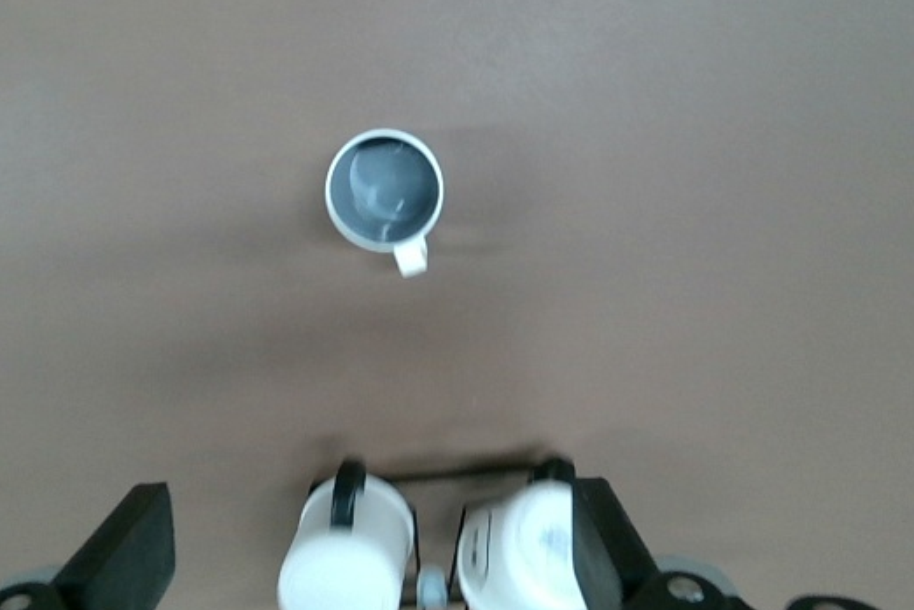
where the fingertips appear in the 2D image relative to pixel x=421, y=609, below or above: above
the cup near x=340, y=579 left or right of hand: left
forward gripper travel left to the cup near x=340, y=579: 27.6 cm
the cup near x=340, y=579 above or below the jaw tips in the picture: below
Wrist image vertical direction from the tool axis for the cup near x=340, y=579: down
